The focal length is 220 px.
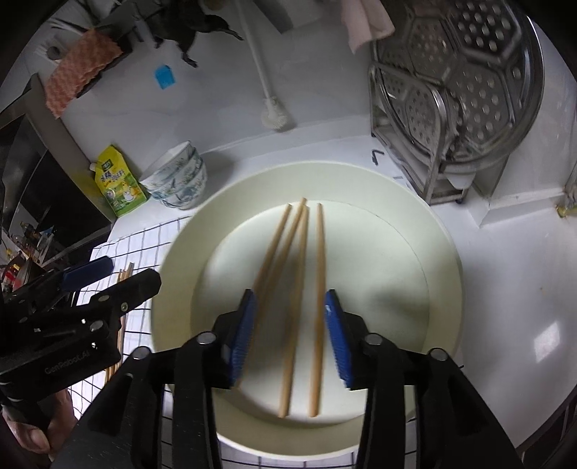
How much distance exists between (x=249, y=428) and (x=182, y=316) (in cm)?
14.0

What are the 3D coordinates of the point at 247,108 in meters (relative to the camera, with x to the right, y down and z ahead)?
(-0.079, -0.257, 0.351)

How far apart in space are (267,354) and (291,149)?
0.371 m

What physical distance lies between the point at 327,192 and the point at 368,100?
25.1cm

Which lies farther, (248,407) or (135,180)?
(135,180)

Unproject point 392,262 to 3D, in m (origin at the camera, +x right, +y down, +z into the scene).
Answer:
(0.108, 0.017, 0.215)

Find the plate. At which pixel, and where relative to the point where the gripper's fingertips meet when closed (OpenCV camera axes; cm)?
[366,264], offset (8.0, -1.7, 9.2)

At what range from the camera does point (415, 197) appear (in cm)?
18.5

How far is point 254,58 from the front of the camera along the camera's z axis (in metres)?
0.266

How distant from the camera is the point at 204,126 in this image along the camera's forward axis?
37.0 cm

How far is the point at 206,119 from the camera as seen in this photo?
1.179 feet

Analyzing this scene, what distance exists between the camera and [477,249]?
0.695ft

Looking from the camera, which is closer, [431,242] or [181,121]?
[431,242]

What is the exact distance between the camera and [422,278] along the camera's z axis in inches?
7.70

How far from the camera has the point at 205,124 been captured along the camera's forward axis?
0.367 m

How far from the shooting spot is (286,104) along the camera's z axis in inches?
13.78

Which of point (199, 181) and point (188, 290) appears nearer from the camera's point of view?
point (188, 290)

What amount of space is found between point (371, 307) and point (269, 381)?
12.0cm
